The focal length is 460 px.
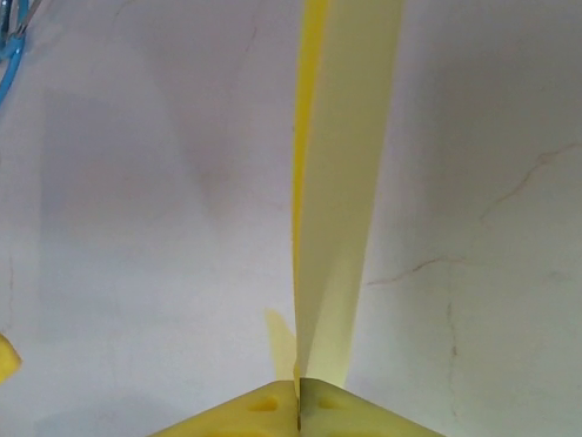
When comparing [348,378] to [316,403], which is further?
[348,378]

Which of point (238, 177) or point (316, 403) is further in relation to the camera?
point (238, 177)

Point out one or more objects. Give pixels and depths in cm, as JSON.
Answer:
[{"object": "sheet", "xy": [342, 134], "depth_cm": 20.9}]

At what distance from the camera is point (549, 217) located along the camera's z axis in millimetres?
154

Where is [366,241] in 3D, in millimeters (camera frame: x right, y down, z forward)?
(33, 10, 200)

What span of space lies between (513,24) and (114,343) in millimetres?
310

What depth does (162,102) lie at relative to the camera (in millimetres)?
306

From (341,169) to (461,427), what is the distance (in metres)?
0.12

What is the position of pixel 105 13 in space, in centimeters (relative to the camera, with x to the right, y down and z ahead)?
(-14.5, -15.9, 36.5)

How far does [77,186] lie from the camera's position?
1.252 ft

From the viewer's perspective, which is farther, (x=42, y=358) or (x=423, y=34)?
(x=42, y=358)

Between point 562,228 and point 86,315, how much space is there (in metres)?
0.34

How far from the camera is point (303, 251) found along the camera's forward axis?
218 millimetres

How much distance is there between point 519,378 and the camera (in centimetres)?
15.6

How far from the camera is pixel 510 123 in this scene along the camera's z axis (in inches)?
6.47

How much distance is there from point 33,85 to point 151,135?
0.730ft

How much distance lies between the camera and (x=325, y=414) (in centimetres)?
7.4

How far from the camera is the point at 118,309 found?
33.0cm
